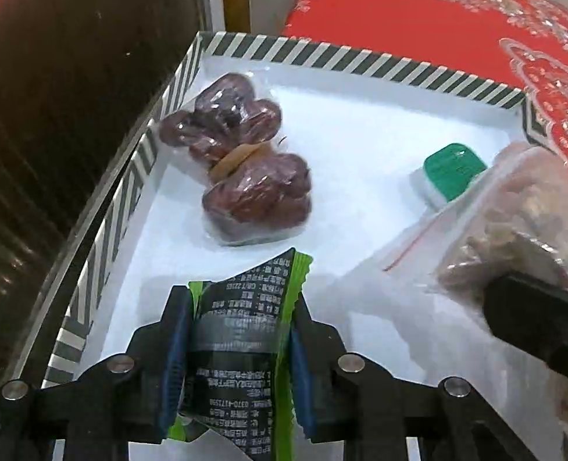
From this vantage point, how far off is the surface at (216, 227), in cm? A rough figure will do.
15 cm.
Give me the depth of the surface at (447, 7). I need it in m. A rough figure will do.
0.32 m.
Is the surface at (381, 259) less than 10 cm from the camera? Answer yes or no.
No.
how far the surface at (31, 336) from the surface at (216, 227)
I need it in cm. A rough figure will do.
32 cm.
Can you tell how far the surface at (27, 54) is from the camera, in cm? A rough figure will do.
23 cm.
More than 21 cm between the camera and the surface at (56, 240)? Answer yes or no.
Yes.
